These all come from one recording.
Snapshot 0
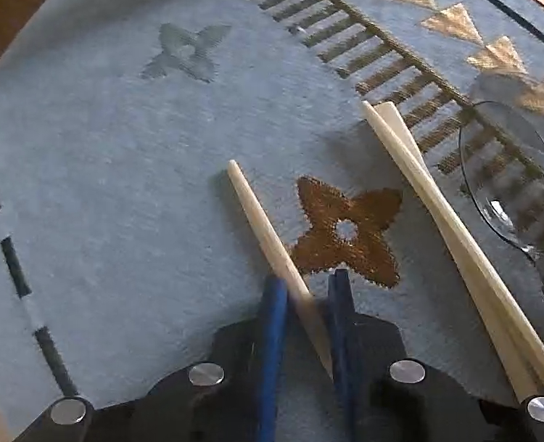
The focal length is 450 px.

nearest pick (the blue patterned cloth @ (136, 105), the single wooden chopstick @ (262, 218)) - The single wooden chopstick.
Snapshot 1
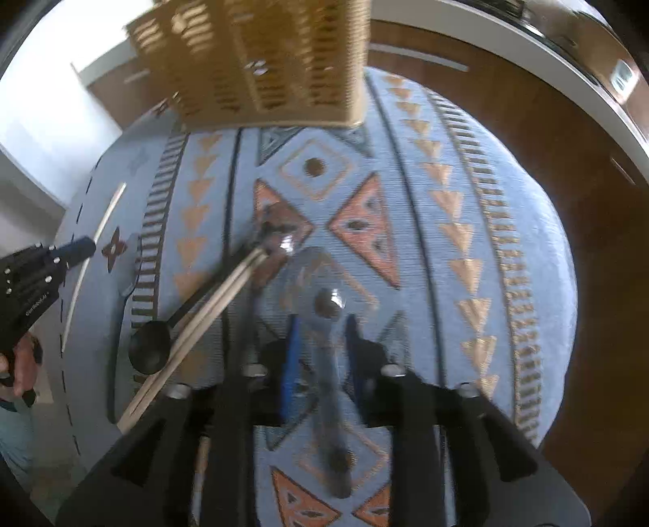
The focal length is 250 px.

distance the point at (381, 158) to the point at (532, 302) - 6.5 inches.
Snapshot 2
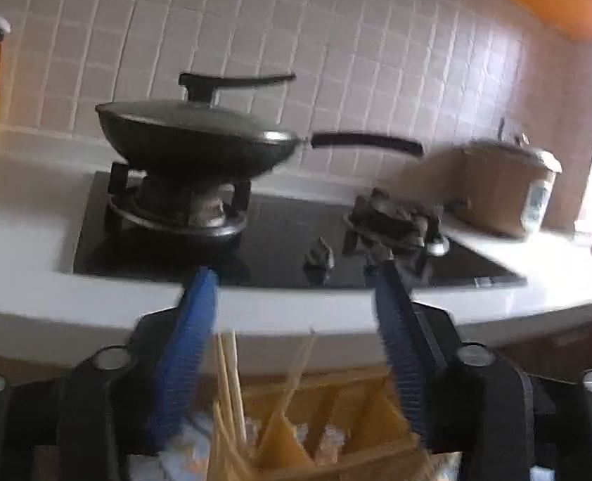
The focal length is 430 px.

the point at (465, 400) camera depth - 3.1 inches.
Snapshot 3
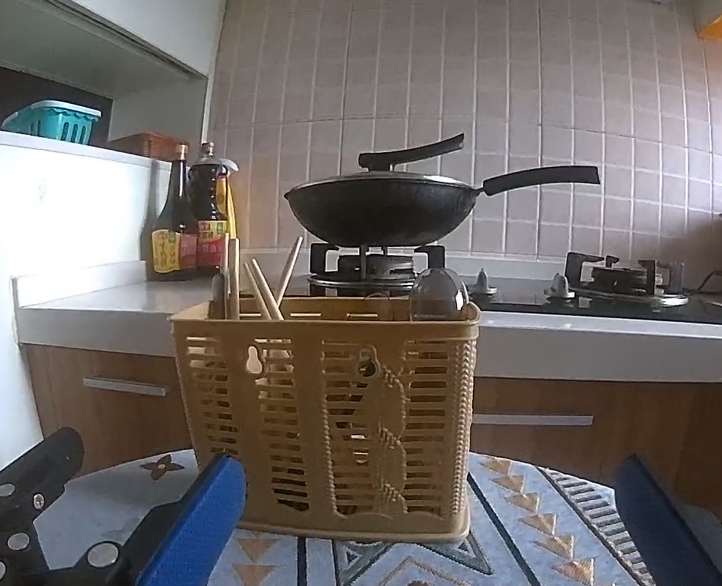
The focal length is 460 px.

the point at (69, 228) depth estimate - 26.0 inches.
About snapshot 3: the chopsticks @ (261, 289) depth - 12.5 inches.
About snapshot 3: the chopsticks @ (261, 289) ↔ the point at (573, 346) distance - 11.3 inches.
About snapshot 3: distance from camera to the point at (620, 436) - 16.1 inches.
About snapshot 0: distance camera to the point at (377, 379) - 3.1 inches.
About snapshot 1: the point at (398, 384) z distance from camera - 2.9 inches.
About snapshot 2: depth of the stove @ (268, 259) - 22.9 inches.
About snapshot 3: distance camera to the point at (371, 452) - 10.0 inches.
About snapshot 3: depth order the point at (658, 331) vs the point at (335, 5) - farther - The point at (335, 5).
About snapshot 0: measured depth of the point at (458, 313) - 4.9 inches.
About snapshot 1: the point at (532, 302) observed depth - 5.5 inches.
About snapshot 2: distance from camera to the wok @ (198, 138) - 20.0 inches.
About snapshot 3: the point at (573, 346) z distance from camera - 15.6 inches.
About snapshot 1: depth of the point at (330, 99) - 6.5 inches.
